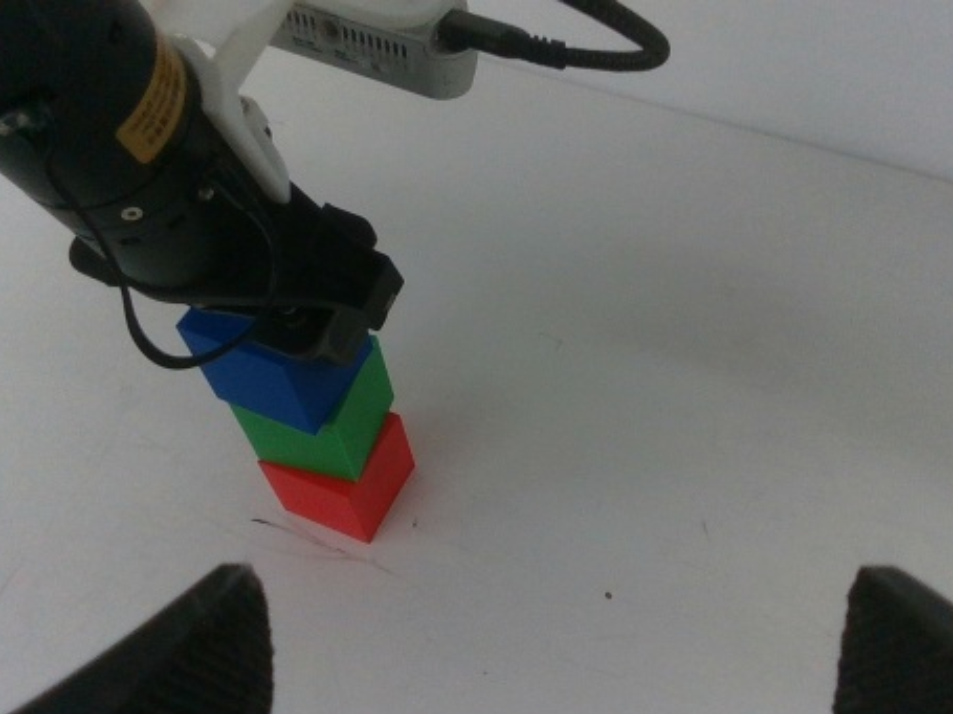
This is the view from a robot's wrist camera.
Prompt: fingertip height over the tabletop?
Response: About 31.3 cm.

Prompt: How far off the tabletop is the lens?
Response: About 42.8 cm.

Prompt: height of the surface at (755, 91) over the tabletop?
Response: About 3.6 cm.

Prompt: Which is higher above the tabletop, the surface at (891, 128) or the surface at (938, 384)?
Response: The surface at (891, 128).

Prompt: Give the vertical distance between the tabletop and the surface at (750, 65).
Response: About 5.5 cm.

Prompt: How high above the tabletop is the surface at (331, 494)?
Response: About 4.5 cm.

